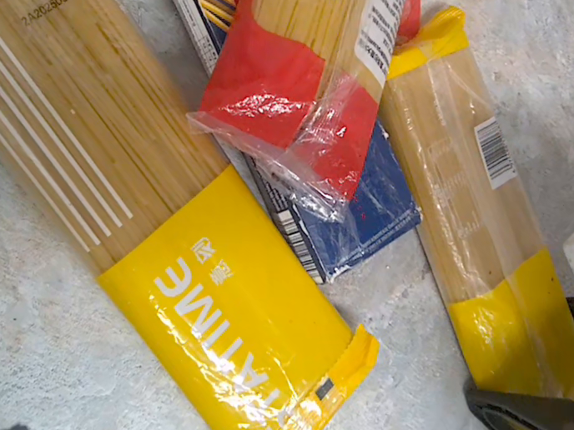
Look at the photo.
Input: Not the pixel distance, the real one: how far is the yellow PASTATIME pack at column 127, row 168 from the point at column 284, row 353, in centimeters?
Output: 10.8
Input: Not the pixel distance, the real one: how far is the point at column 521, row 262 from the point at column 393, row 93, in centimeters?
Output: 12.7
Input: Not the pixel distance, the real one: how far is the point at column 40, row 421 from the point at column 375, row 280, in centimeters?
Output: 17.7
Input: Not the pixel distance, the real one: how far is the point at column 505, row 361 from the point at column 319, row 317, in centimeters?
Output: 13.0
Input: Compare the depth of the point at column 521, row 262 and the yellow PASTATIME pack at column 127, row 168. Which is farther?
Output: point at column 521, row 262
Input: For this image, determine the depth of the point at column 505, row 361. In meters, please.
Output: 0.341
